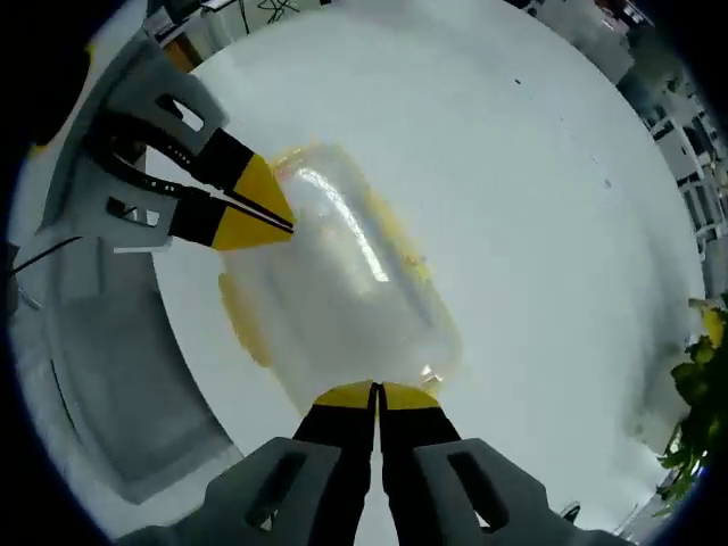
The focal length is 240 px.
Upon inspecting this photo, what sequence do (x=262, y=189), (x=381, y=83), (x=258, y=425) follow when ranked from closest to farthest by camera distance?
(x=262, y=189), (x=258, y=425), (x=381, y=83)

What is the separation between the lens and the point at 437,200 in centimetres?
21.0

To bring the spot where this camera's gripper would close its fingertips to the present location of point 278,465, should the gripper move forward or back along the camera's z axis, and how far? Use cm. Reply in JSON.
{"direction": "back", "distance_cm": 8.4}

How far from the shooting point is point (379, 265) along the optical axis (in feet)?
0.68

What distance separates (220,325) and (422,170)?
25.4 cm

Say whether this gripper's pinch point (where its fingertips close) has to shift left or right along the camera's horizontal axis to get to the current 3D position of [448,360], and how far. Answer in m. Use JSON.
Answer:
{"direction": "right", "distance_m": 0.054}

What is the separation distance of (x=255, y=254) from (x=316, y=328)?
9.2 cm

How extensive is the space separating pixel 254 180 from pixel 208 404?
0.25m

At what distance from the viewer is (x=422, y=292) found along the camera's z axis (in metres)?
0.20

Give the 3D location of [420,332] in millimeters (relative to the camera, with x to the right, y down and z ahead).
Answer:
(40, 47, 199)

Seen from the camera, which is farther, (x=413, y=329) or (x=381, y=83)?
(x=381, y=83)

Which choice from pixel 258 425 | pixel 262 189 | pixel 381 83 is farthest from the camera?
pixel 381 83

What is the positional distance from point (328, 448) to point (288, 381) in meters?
0.16

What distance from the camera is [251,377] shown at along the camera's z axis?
0.20 m

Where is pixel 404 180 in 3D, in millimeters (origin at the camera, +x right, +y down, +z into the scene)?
(29, -91, 213)

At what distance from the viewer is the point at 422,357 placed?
19.7 cm

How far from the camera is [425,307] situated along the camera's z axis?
201 mm

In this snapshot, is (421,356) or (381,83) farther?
(381,83)

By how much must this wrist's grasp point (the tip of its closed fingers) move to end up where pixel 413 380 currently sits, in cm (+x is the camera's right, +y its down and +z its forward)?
(2.3, 3.5, 6.7)

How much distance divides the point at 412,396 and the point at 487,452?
0.04 metres

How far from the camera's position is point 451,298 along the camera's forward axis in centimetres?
20.1

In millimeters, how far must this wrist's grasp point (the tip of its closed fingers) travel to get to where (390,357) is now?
71

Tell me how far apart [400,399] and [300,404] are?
149 mm

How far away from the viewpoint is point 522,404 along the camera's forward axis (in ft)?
0.61

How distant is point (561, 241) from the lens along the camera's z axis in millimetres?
202

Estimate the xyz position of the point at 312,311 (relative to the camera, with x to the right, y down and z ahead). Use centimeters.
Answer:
(-5.3, 3.0, 20.4)

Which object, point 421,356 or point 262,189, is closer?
point 262,189
